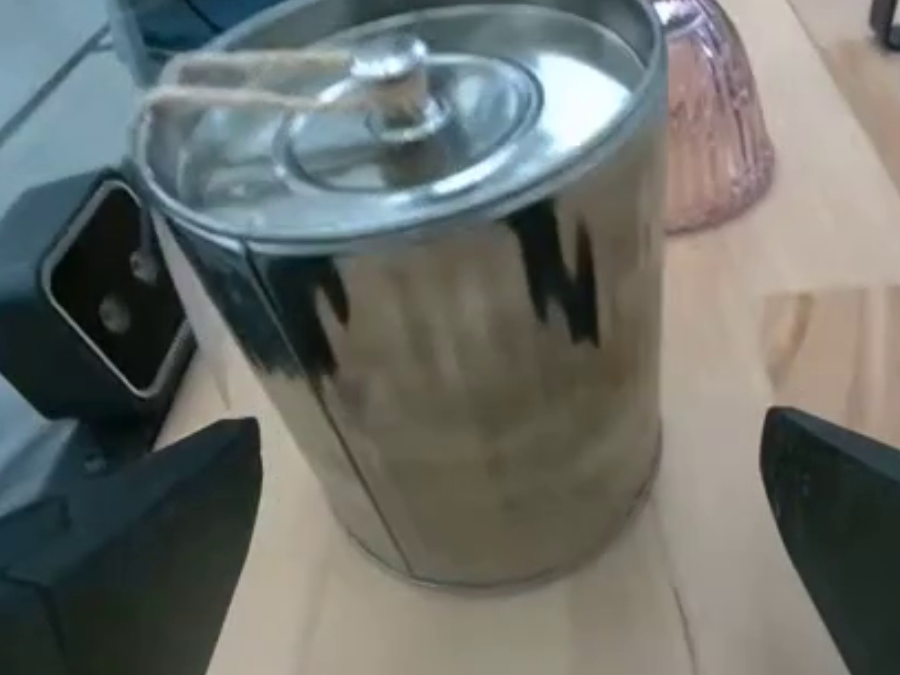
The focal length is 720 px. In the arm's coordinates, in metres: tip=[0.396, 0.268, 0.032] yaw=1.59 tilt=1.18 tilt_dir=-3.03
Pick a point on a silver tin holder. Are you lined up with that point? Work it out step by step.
Silver tin holder: at (411, 268)
Spot straight below the gripper: (517, 436)
Offset right in the image ~ -0.007 m
Offset up in the image ~ -0.005 m, after correcting for the viewing angle (in raw pixels, the point is above the landing spot)
Image right, in the arm's axes = (cos(yaw), sin(yaw)) = (cos(1.59), sin(1.59)) = (-0.019, 1.000)
Image up, in the arm's axes = (-sin(yaw), cos(yaw)) = (-1.000, -0.019)
Move = offset right * image right + offset up * image up = -0.007 * (-0.019, 1.000) + (-0.005) * (-1.000, -0.019) = (0.005, -0.007) m
New position = tip + move = (0.396, 0.268) + (0.005, -0.007) = (0.401, 0.261) m
Distance to move = sqrt(0.005**2 + (-0.007)**2) = 0.009 m
Lined up (within 0.02 m)? 0.009 < 0.02, so yes
